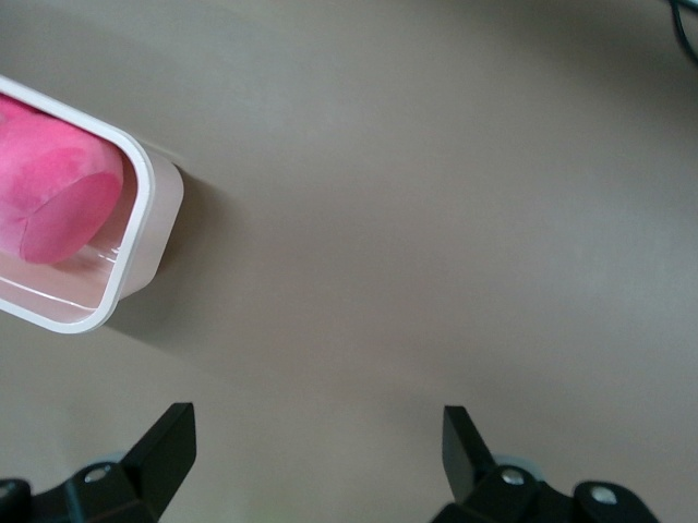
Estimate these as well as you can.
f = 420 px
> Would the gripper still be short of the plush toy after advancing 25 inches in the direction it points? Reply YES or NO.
NO
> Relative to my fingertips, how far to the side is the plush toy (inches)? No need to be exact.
Left by 12 inches
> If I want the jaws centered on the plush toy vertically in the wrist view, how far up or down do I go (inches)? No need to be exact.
Up by 5 inches
